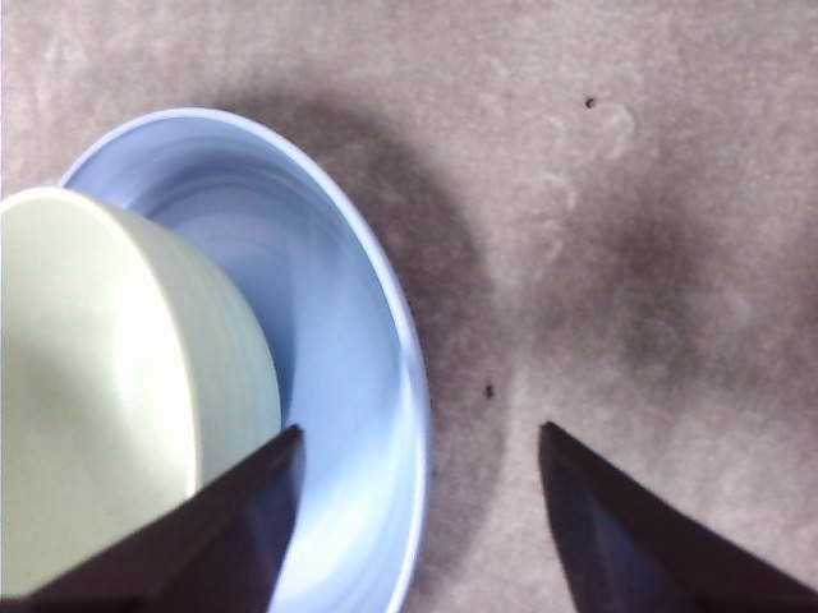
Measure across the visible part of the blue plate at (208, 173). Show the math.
Actual span ≈ 15.7 cm
Edges: (169, 109), (407, 588)
Span in pixels = √((407 − 169)² + (588 − 109)²) = 535 px
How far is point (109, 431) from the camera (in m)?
0.226
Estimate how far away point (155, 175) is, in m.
0.206
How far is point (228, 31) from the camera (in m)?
0.207
